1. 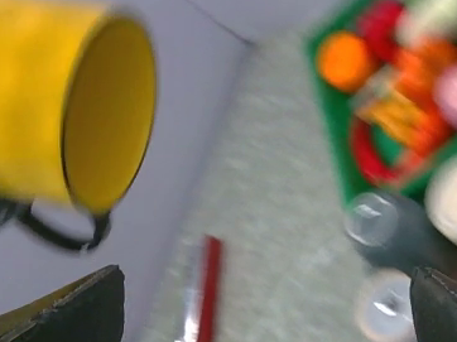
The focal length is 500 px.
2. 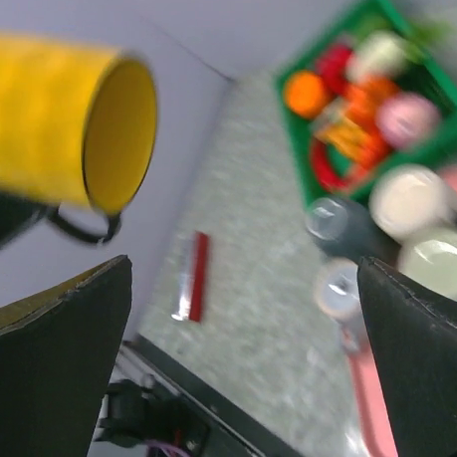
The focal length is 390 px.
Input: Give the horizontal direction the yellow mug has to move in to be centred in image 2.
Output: right
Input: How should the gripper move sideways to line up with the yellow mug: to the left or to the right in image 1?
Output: left
